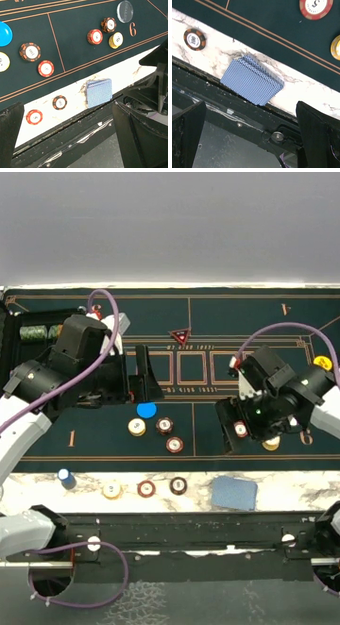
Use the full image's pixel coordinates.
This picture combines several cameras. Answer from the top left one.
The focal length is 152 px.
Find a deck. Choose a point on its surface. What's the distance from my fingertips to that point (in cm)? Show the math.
Where the fingertips would meet: pixel (68, 105), depth ≈ 14.9 cm
Deck: pixel (98, 92), depth ≈ 45.7 cm
Ahead = object depth − fingertip depth = 45.7 − 14.9 = 30.8 cm
Right of the fingertips ≈ 7.6 cm
Down from the fingertips ≈ 0.3 cm
Total distance = √(ahead² + right² + down²) = √(30.8² + 7.6² + 0.3²) = 31.7 cm
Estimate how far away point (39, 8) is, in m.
0.347
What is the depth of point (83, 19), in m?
0.410
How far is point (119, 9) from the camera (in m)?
0.464
